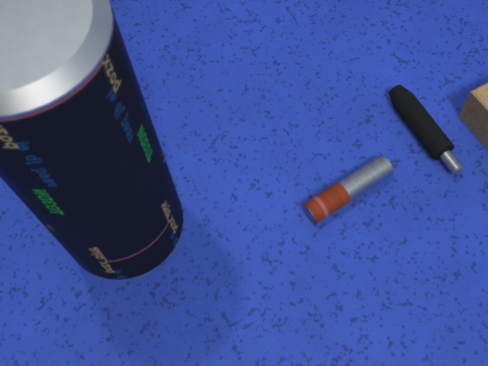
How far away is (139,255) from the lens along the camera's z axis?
238mm

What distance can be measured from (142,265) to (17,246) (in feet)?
0.214

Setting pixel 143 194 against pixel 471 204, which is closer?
pixel 143 194

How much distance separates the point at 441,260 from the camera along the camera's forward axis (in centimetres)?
25.5

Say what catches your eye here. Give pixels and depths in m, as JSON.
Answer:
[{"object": "battery", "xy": [348, 189], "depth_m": 0.262}]

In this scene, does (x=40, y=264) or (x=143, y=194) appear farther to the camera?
(x=40, y=264)

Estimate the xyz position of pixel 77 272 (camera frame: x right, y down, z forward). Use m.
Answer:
(-0.074, 0.040, 0.262)

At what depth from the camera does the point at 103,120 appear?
0.163 metres

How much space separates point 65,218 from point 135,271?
0.195 ft

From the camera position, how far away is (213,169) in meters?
0.282

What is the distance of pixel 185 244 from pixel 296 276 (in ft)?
0.168

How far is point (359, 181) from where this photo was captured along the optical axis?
26.3 centimetres

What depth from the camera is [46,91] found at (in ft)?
0.470

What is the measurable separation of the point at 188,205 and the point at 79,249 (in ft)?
0.207

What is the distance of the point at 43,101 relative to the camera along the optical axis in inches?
5.66

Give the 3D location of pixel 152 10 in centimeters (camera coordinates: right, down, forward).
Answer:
(-5.1, -9.6, 33.1)

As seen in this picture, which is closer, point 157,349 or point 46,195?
point 46,195

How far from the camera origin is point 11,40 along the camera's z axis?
0.149 metres
